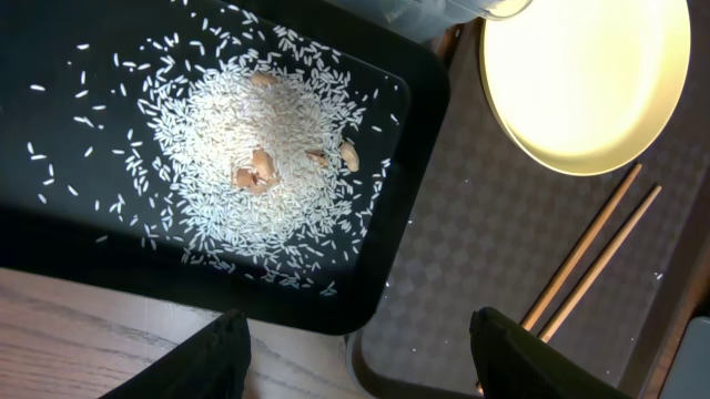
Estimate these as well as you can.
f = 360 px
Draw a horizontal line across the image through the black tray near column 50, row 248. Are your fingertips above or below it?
Below.
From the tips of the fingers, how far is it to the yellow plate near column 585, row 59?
Roughly 11.9 inches.
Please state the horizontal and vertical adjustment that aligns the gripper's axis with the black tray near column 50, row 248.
Left by 7.0 inches; down by 1.7 inches.
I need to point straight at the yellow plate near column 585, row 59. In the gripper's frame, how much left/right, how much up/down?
Right by 7.2 inches; up by 1.9 inches.
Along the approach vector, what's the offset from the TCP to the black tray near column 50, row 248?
Roughly 4.0 inches.
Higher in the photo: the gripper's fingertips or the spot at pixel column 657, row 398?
The gripper's fingertips.
